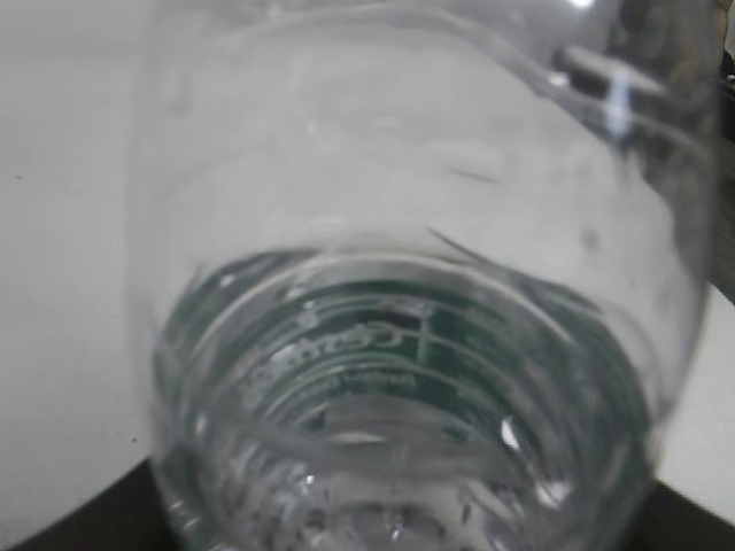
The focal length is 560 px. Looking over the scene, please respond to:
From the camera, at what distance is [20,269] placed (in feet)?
0.651

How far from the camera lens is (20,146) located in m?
0.248

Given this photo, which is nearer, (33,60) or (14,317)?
(14,317)

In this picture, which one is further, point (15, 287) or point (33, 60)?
point (33, 60)

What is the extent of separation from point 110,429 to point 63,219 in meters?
0.098

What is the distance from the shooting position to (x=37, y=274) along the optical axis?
198 mm

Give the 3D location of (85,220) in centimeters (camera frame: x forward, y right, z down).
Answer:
(22.4, -11.3, -1.5)

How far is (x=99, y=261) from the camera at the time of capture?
0.685 ft

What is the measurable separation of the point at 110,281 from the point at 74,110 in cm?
12.4

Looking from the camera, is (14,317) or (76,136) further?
(76,136)

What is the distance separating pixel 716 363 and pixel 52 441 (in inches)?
9.43

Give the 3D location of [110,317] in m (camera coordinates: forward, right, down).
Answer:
(0.191, -0.087, 0.019)

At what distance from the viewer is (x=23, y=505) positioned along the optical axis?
0.144m

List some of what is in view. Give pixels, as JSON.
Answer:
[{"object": "clear bottle wall", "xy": [402, 346]}]

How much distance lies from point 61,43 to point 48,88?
56mm

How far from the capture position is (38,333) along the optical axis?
7.15 inches

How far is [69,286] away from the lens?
0.649 feet

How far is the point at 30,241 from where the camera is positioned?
0.209 metres
